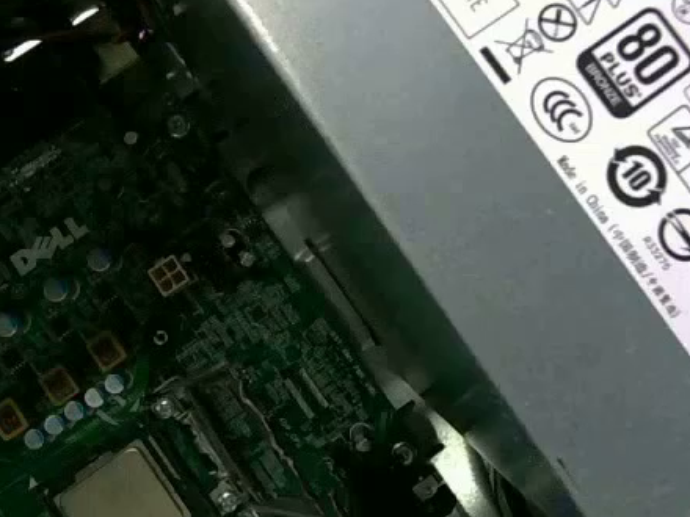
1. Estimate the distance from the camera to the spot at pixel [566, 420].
Roughly 6.9 cm.
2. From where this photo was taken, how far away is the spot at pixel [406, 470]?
Roughly 20.9 cm.
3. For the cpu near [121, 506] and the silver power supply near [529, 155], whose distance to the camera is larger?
The cpu.
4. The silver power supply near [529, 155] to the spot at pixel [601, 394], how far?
Roughly 2.7 cm.
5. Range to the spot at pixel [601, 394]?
Roughly 6.9 cm.
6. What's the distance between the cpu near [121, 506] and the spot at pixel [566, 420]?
Roughly 16.9 cm.
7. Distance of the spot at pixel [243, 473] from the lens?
Roughly 20.3 cm.
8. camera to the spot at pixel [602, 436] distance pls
Roughly 6.9 cm.
